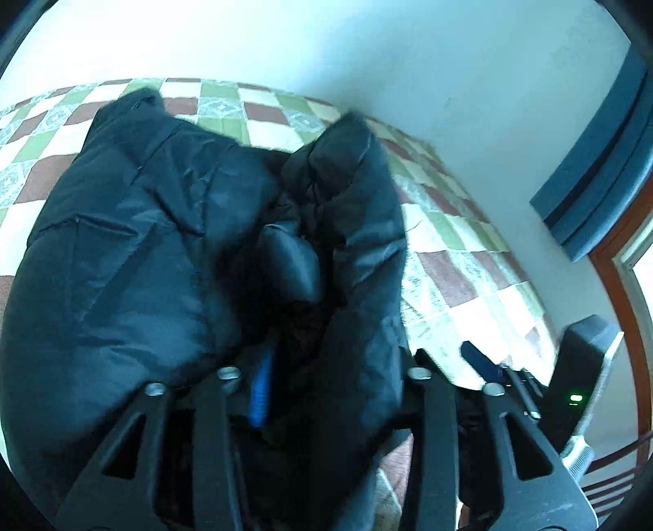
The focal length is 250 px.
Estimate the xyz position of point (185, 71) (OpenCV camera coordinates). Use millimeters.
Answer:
(-378, -516, 447)

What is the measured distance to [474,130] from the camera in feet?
2.44

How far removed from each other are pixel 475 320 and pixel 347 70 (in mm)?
767

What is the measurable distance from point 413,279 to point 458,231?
263mm

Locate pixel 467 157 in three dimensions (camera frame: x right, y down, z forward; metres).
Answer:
(0.534, -0.403, 0.788)

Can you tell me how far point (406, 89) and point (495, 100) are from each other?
35.8 cm

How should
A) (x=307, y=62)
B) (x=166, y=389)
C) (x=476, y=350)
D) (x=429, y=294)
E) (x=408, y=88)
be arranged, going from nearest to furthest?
(x=166, y=389)
(x=476, y=350)
(x=429, y=294)
(x=307, y=62)
(x=408, y=88)

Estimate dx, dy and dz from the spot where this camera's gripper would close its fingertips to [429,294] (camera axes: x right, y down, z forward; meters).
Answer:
(0.138, 0.006, 0.187)

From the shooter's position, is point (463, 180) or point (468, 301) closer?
point (468, 301)

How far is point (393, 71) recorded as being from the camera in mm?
654

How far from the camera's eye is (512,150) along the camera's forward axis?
629mm

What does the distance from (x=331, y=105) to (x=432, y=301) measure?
648mm

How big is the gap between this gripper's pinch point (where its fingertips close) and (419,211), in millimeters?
402

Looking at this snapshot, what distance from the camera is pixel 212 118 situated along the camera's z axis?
368 mm

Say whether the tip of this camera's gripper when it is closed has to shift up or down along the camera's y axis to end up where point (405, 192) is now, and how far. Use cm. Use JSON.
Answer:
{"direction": "up", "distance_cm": 18.1}

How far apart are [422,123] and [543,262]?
708 millimetres

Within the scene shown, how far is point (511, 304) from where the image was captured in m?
0.42

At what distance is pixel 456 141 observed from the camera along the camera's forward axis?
81.8cm

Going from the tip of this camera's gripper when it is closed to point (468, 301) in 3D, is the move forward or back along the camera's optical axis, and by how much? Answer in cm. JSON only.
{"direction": "forward", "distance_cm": 21.6}

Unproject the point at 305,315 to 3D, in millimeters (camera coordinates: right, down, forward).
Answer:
(-10, 23, 113)

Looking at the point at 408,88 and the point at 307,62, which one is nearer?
the point at 307,62

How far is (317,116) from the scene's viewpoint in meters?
0.56

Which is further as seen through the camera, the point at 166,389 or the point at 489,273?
the point at 489,273

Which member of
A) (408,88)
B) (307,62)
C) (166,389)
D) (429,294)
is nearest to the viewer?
(166,389)

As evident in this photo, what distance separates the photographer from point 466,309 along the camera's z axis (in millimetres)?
332

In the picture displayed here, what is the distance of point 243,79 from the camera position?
21.16 inches
